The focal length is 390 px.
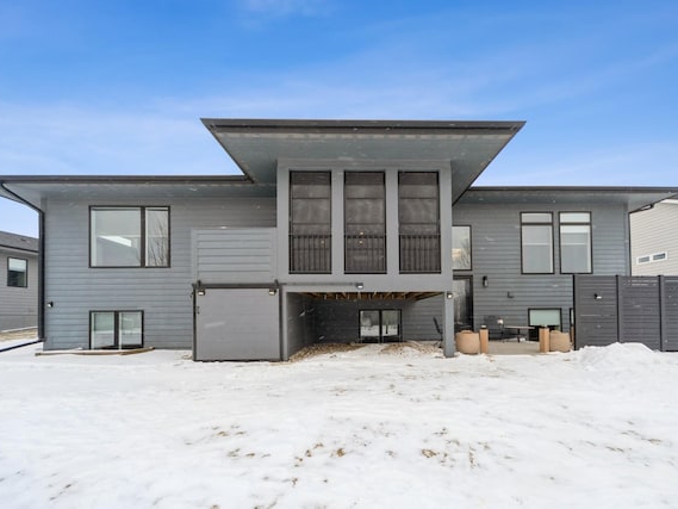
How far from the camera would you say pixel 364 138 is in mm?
7985

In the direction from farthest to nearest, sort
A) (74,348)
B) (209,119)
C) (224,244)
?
1. (74,348)
2. (224,244)
3. (209,119)

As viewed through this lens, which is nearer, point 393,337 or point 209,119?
point 209,119

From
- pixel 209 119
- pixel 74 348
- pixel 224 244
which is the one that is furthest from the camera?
pixel 74 348

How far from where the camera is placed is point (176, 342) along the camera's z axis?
437 inches

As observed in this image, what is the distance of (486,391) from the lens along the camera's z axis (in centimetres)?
581

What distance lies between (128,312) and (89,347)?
4.59 ft

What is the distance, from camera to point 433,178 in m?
9.17

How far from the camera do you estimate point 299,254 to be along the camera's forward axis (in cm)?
896

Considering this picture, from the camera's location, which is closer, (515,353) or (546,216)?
(515,353)

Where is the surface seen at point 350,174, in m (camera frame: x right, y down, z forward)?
(0.27, -1.87, 9.12)

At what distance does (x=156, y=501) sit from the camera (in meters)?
2.88

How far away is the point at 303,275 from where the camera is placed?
8.84 meters

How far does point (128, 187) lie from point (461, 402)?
9.82 meters

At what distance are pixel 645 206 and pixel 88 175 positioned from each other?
55.9 ft

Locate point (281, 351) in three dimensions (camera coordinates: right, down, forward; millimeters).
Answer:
(-1292, 2168, 8705)

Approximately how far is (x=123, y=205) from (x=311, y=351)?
694 centimetres

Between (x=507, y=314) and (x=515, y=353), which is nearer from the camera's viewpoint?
(x=515, y=353)

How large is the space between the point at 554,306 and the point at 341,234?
778cm

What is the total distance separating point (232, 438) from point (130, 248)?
906cm

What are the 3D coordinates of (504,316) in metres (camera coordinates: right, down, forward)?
(5.16, 1.93, 12.33)

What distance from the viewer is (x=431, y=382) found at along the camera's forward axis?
6456mm

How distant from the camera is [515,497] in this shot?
119 inches
